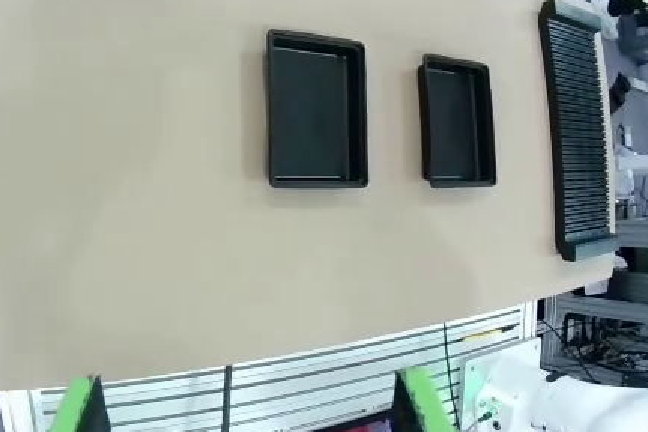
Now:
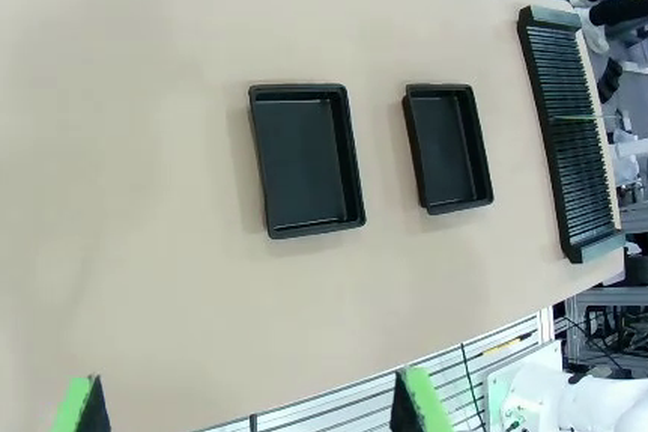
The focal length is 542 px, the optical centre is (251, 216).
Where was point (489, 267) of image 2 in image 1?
[483, 250]
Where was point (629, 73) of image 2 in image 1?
[636, 90]
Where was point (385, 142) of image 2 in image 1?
[396, 108]
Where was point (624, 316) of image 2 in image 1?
[602, 328]
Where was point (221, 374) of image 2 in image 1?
[203, 320]
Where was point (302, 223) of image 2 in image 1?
[305, 176]
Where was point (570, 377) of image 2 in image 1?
[547, 375]
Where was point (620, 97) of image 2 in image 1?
[625, 112]
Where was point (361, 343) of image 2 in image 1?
[347, 308]
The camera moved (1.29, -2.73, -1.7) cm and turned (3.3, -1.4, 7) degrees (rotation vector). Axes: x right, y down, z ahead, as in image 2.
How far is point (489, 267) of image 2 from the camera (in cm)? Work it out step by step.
Match in image 1: (483, 250)
Lens distortion: too large to triangulate
Depth ≈ 81.1 cm
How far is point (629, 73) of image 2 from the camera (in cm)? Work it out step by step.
Match in image 1: (636, 90)
Lens distortion: too large to triangulate
Depth ≈ 265.0 cm
